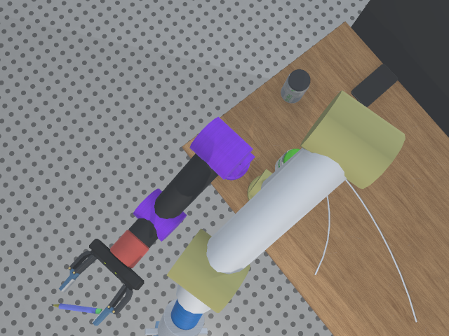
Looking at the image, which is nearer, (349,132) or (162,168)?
(349,132)

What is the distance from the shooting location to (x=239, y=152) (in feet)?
2.41

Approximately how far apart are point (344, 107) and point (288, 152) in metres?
0.63

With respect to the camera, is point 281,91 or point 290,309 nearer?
point 281,91

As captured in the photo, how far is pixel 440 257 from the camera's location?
1.20 metres

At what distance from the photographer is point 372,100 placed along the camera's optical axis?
125.4 centimetres

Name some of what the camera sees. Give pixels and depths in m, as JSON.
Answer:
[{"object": "jar", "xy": [295, 86], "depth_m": 1.134}, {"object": "pen", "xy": [78, 308], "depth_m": 0.852}]

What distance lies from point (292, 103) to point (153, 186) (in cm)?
104.5

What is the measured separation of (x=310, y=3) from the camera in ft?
7.44

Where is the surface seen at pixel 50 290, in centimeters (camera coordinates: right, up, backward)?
(-83.6, -59.2, -196.8)

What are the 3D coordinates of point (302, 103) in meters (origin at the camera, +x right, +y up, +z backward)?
(0.237, 0.196, -1.250)

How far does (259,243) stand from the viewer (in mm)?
527

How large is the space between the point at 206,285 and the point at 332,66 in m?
0.94

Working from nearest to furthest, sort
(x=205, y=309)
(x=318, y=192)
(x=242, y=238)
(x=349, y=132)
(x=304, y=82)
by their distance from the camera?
(x=349, y=132) < (x=318, y=192) < (x=242, y=238) < (x=205, y=309) < (x=304, y=82)

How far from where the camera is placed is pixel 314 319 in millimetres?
2004

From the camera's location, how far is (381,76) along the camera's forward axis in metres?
1.27

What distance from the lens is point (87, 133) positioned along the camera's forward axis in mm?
2097

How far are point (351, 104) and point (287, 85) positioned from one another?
710 mm
